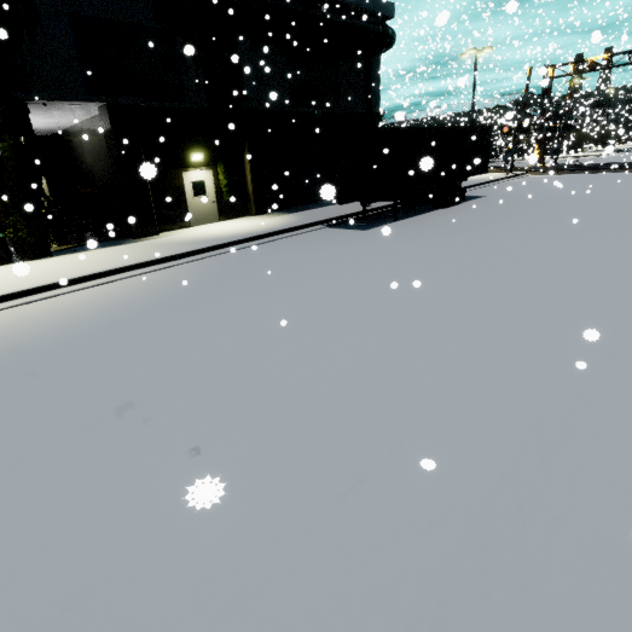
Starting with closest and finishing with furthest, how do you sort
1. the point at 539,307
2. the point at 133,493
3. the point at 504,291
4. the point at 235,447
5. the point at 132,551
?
the point at 132,551 → the point at 133,493 → the point at 235,447 → the point at 539,307 → the point at 504,291

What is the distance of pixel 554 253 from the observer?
9.86 metres

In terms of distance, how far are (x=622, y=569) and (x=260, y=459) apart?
273 centimetres

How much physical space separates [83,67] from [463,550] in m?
17.1

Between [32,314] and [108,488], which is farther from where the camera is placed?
[32,314]

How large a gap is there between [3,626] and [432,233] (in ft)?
43.0

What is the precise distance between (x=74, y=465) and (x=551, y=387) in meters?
5.15

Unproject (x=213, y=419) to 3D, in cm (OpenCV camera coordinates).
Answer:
(-116, 115, 434)

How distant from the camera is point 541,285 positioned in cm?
773

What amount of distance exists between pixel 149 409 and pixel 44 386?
192 cm

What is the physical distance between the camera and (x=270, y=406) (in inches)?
178

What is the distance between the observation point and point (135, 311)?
7.86 m

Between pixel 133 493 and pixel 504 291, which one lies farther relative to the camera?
pixel 504 291

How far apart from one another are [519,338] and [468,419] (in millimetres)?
2199

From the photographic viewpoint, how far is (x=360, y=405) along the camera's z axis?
4.46m

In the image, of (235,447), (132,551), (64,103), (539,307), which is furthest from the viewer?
(64,103)

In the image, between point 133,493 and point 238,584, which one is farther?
point 133,493

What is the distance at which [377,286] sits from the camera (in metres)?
8.31

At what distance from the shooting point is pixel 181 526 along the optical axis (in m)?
3.10

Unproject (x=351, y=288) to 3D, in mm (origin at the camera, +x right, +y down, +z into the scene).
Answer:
(736, -616, 8362)

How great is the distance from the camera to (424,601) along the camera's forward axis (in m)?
2.55

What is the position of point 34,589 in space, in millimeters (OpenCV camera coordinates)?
(-1958, 1889, 2680)

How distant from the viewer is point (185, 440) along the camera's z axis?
4.03m
